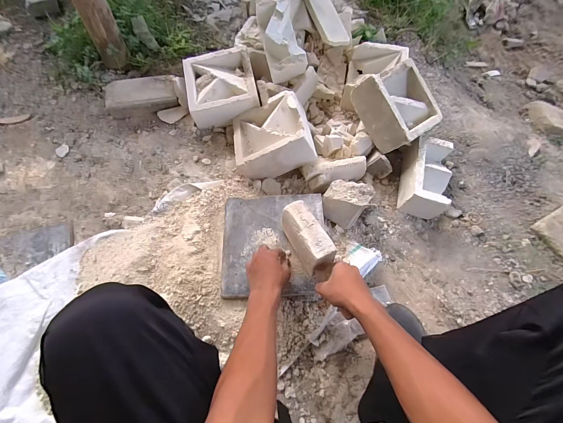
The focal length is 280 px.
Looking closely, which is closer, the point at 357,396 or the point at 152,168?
the point at 357,396

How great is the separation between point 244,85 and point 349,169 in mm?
393

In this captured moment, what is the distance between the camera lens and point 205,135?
34.59 inches

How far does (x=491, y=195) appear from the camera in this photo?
820 millimetres

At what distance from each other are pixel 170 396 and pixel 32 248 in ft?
2.13

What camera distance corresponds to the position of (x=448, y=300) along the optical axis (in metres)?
0.69

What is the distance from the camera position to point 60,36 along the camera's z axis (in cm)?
91.9

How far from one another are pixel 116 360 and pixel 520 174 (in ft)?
3.60

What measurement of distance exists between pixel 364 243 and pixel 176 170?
56.3cm

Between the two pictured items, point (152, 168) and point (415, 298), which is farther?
point (152, 168)

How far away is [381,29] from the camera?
1.04 m

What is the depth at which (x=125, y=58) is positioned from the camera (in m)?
0.93

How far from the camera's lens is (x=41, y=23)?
1.11 m

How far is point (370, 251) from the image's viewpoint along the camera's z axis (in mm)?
716

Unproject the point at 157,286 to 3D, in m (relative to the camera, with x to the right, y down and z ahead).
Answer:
(-0.276, 0.166, 0.635)

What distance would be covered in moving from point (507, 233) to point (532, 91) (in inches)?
39.28

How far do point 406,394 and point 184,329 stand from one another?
287 mm

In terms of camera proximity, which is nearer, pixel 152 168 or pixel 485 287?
pixel 485 287

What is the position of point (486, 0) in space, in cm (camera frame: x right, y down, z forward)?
(110.9, -114.0, 153.5)

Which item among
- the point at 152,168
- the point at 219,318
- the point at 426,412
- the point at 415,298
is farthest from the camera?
the point at 152,168

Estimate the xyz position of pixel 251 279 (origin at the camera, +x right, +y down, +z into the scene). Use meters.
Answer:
(-0.058, 0.132, 0.554)

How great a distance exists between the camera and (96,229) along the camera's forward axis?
0.74 metres

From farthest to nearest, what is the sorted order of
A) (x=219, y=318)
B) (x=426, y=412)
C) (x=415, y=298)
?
(x=415, y=298) > (x=219, y=318) > (x=426, y=412)
